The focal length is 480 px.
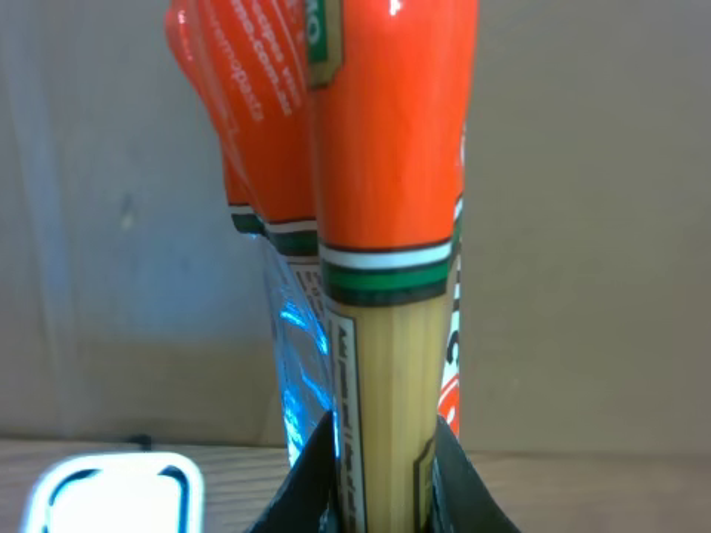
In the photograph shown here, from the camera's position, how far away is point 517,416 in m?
0.425

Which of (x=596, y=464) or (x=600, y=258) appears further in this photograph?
(x=596, y=464)

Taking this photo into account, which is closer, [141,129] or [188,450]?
[141,129]

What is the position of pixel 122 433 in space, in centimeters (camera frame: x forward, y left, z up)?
(37.6, 17.7, -12.7)

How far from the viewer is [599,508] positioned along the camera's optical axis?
0.452 metres

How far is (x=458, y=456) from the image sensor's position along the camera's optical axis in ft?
0.240

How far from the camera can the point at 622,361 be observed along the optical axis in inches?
15.10

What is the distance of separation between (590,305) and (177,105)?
28.9cm

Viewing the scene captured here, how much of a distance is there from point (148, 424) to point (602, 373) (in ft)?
1.201

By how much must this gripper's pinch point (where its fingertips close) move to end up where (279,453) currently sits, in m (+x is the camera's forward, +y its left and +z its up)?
(0.312, 0.069, -0.123)

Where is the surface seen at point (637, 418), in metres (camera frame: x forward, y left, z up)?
(0.454, -0.278, -0.149)

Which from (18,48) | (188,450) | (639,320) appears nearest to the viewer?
(18,48)

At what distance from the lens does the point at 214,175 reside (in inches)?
9.38

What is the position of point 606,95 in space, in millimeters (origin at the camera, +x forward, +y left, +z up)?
(227, -123, 84)

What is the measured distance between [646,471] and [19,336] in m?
0.586

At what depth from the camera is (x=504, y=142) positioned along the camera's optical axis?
24.1 cm

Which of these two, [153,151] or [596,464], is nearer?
[153,151]

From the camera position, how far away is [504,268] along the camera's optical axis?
299 millimetres

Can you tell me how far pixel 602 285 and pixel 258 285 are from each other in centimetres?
22.7

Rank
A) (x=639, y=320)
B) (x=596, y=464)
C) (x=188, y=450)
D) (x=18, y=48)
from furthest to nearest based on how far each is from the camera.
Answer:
(x=596, y=464), (x=188, y=450), (x=639, y=320), (x=18, y=48)

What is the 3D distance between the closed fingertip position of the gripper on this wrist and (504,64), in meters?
0.185

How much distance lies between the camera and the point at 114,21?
0.190 meters

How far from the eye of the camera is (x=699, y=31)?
21.2 cm

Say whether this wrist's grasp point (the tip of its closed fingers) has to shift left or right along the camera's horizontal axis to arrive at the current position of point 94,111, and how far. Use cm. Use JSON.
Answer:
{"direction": "left", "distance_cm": 11.8}

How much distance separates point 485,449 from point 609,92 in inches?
13.86

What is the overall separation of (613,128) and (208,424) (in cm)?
34.6

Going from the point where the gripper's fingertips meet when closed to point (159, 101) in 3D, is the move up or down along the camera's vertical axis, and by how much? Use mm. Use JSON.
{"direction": "up", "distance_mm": 106}
